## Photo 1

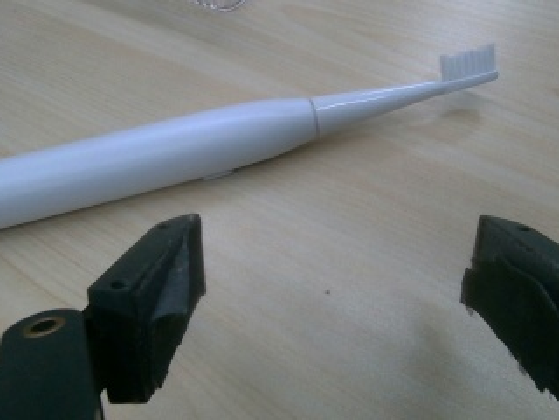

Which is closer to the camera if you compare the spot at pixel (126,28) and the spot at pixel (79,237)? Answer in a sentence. It looks like the spot at pixel (79,237) is nearer.
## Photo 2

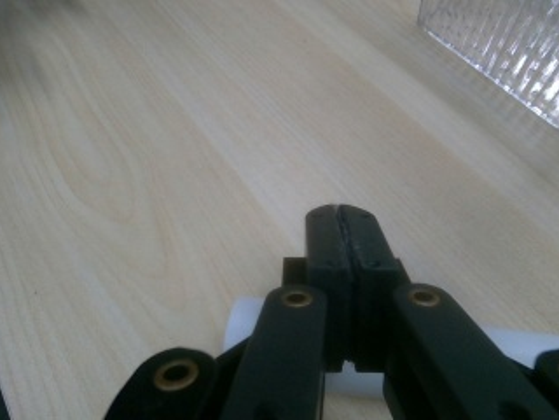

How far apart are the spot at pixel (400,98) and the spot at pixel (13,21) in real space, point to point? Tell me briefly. Roughly 22.0 cm in a straight line.
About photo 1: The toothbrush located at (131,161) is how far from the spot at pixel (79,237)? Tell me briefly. Looks like 3.8 cm.
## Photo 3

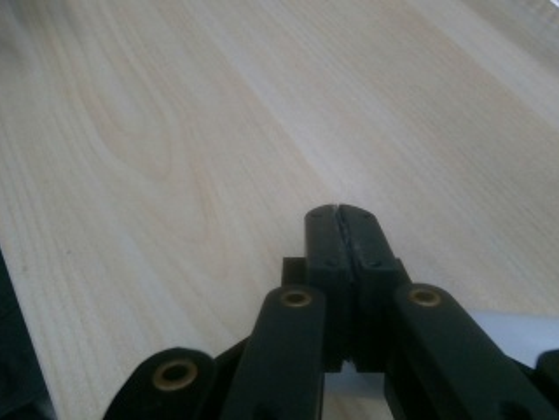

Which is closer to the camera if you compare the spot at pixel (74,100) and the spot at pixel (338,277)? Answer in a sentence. The spot at pixel (338,277) is closer to the camera.
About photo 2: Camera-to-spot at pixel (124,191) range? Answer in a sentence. The depth is 16.7 cm.
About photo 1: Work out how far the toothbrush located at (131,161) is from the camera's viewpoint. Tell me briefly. Maybe 14.7 cm.
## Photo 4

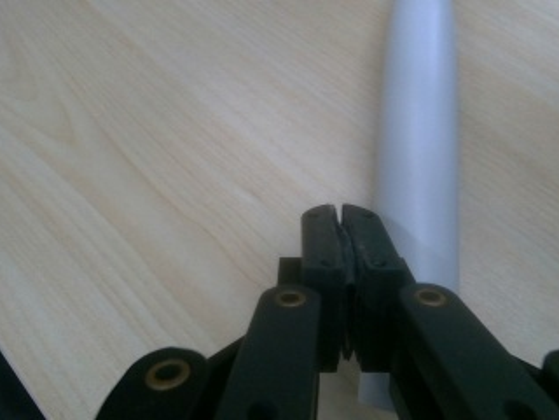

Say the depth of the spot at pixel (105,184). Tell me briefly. About 14.9 cm from the camera.
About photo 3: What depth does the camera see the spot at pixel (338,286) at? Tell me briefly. Roughly 7.8 cm.
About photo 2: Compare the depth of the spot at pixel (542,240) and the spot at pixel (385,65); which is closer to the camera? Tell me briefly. The spot at pixel (542,240), it seems.
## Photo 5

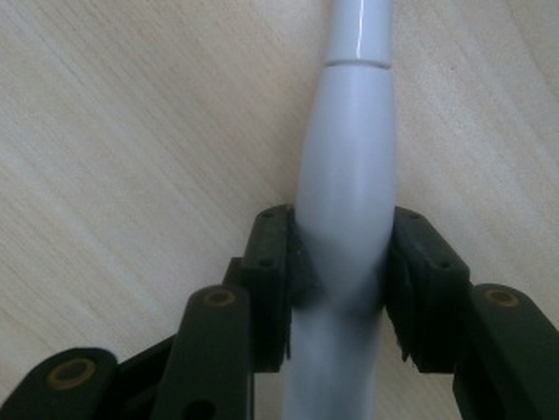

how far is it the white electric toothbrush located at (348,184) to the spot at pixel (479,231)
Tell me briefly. 5.6 cm or so.
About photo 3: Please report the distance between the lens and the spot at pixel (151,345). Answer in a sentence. It's roughly 12.4 cm from the lens.
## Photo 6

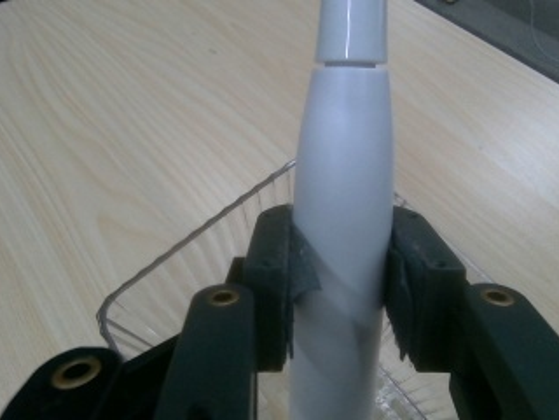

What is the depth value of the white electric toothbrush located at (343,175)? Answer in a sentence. It's roughly 8.3 cm from the lens.
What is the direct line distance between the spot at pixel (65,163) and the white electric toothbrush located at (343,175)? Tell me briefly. About 25.2 cm.
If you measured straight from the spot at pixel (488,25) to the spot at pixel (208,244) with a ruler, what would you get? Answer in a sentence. That's roughly 156.5 cm.
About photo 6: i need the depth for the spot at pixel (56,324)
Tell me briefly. Somewhere near 21.4 cm.
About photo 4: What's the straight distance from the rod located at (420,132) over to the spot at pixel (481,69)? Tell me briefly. Approximately 4.8 cm.
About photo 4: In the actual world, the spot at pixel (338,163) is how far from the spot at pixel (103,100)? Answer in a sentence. I'd say 10.1 cm.
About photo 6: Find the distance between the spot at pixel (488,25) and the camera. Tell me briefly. Approximately 136.3 cm.
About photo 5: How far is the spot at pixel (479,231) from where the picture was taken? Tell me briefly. 11.1 cm.
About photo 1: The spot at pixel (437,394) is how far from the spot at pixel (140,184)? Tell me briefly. Looks like 13.0 cm.
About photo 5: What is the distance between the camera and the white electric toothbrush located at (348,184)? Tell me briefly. Looks like 8.1 cm.
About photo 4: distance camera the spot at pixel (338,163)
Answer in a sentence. That's 13.9 cm.
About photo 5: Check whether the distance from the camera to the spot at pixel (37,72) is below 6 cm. No
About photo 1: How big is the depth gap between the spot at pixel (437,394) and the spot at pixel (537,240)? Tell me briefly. Approximately 4.0 cm.
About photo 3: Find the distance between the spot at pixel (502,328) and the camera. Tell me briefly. Maybe 9.1 cm.
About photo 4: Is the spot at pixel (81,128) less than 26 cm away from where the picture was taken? Yes
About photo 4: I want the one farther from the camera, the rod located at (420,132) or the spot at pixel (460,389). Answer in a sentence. The rod located at (420,132) is the more distant one.
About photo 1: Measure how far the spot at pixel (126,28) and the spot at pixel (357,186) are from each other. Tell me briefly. 16.2 cm
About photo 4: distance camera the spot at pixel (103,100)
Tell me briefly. Approximately 16.2 cm.
